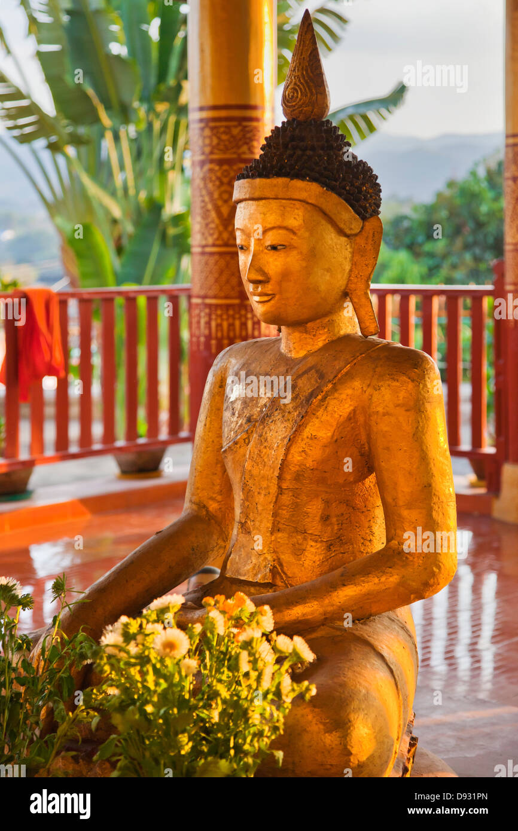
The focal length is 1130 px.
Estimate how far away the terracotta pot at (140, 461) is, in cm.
780.5
